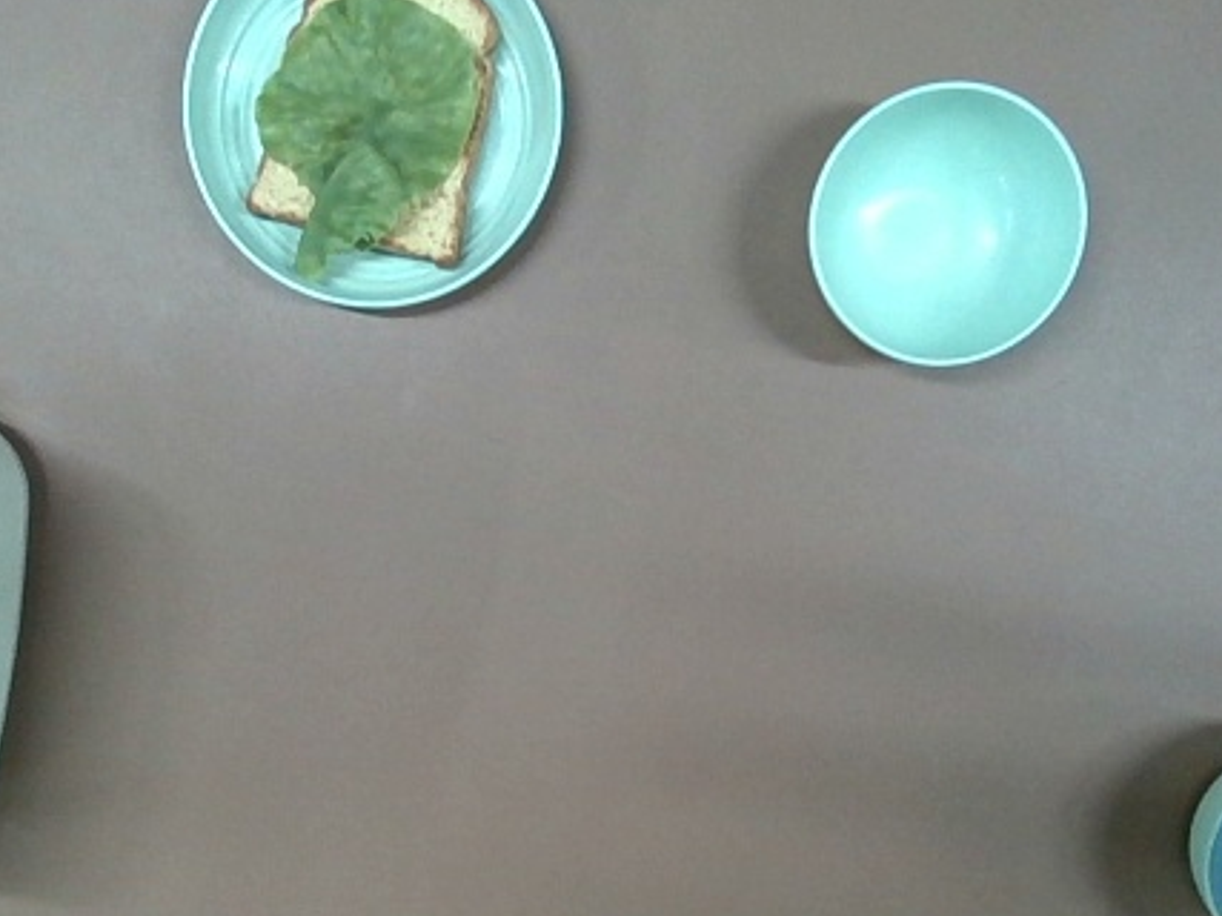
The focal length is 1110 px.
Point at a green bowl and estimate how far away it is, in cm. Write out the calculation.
Position in the image: (948, 201)
Opposite edges: (948, 84), (948, 364)
Span in pixels = 364 − 84 = 280 px
Actual span ≈ 13.5 cm
Depth = focal length × actual span ÷ span in pixels = 1110 × 13.5 ÷ 280 = 53.5 cm
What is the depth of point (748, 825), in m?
0.656
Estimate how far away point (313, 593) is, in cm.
64.5
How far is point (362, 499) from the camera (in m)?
0.634
